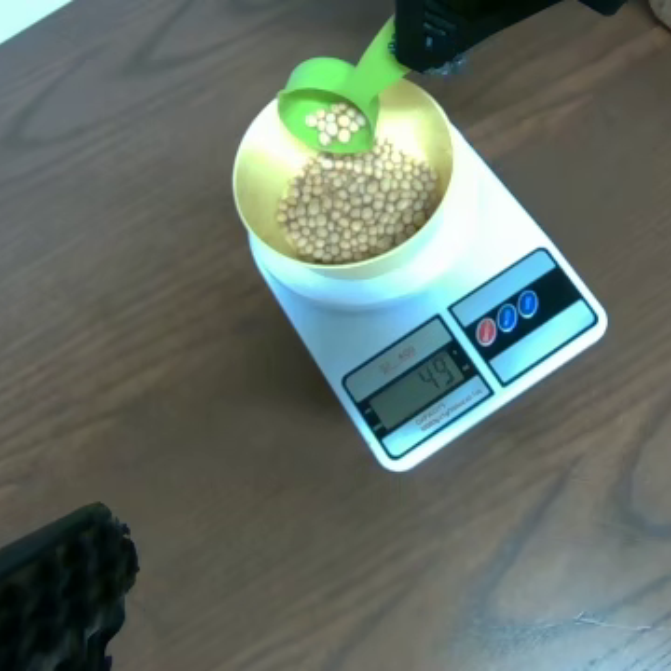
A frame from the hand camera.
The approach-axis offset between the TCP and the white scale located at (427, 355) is 23.2 cm.
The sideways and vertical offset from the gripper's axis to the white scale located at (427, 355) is 0.5 cm to the right and 8.8 cm down.
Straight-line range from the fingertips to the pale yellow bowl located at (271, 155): 29.5 cm.
